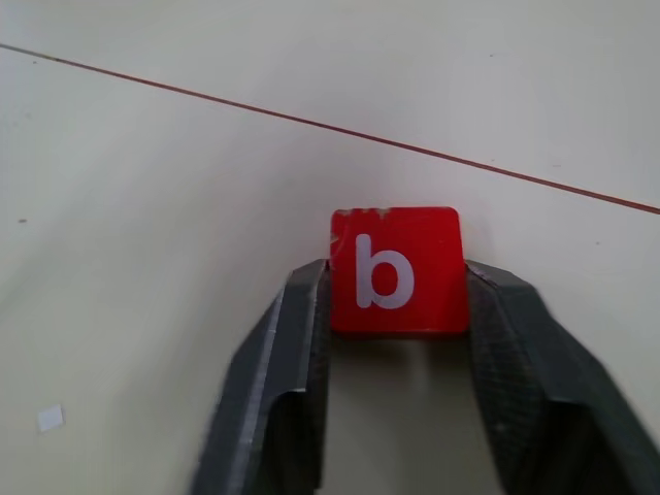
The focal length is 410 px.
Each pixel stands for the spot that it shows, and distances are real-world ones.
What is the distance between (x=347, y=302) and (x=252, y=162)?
6.6 cm

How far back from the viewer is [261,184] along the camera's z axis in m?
0.133

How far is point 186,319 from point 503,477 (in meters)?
0.082

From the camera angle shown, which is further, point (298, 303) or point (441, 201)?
point (441, 201)

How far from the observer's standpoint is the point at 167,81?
160 millimetres

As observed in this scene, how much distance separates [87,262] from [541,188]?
0.139 meters

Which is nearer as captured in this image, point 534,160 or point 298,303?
point 298,303

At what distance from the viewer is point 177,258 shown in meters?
0.120

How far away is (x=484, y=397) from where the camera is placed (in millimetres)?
78

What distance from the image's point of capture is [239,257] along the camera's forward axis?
4.68 inches

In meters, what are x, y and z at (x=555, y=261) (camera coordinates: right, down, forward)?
(0.062, 0.004, 0.108)

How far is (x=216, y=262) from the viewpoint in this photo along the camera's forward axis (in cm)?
11.9

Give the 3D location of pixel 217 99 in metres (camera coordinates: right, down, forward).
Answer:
(-0.041, -0.056, 0.153)

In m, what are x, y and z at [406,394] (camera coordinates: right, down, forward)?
(0.020, 0.035, 0.096)

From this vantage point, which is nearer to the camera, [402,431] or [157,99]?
[402,431]

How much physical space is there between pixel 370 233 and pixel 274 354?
46 millimetres

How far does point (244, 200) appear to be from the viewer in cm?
13.0

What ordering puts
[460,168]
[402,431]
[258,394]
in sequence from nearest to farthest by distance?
[258,394] < [402,431] < [460,168]

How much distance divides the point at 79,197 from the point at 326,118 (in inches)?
3.52

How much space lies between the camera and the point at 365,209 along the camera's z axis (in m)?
0.107

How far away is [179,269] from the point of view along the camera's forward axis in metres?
0.118

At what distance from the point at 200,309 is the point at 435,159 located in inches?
3.32

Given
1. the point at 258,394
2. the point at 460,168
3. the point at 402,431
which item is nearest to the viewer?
the point at 258,394
